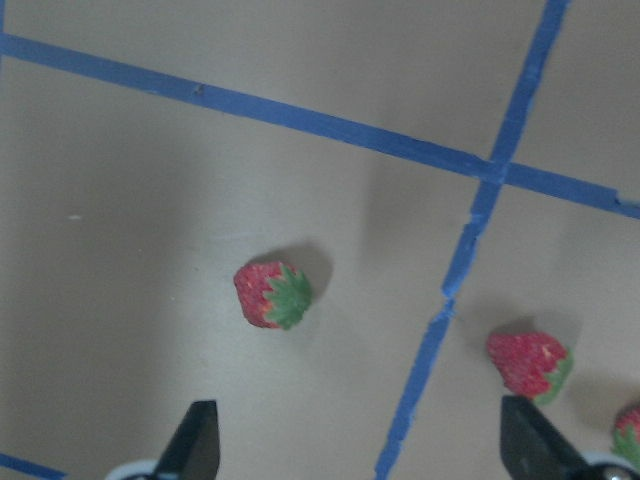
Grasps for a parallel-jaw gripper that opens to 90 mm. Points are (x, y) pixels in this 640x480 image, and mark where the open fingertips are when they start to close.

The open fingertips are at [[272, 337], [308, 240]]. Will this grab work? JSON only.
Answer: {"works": true}

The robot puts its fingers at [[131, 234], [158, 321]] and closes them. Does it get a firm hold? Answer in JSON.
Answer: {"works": false, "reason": "misses"}

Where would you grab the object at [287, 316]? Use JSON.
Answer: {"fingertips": [[220, 255], [330, 313]]}

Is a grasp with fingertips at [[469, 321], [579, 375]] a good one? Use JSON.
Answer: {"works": true}

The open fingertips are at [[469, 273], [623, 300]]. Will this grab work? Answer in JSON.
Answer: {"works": false, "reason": "misses"}

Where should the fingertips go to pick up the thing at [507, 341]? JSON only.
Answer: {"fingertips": [[474, 379], [576, 322]]}

